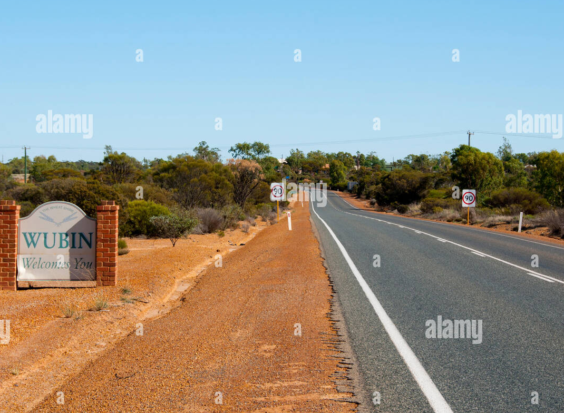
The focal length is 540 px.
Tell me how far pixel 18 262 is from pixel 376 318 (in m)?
7.80

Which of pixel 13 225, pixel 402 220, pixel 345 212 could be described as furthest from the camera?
pixel 345 212

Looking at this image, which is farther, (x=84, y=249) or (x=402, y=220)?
(x=402, y=220)

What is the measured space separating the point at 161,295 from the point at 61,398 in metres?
6.47

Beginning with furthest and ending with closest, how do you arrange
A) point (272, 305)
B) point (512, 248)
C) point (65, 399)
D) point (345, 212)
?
point (345, 212) → point (512, 248) → point (272, 305) → point (65, 399)

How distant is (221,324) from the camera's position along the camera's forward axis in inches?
329

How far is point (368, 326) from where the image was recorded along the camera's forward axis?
305 inches

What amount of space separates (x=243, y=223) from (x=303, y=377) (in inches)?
1164

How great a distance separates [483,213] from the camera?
4095cm

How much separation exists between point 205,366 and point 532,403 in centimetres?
344

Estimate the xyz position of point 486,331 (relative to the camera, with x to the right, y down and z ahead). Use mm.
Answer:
(2843, 1743, 7393)

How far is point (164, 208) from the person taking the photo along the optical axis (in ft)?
85.4

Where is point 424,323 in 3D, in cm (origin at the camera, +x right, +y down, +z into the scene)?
(210, 173, 786)

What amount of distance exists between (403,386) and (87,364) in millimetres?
4126

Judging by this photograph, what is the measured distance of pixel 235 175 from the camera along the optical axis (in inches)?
1943

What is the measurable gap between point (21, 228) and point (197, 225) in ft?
51.3

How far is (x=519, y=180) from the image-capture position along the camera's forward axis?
6405 cm

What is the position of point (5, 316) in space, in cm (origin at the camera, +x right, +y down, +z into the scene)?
(-466, 185, 920)

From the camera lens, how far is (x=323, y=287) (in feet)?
36.6

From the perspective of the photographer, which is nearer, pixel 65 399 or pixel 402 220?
pixel 65 399

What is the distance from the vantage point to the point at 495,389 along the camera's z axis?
5.13 m

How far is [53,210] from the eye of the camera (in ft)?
38.5

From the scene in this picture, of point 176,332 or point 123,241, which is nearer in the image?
point 176,332
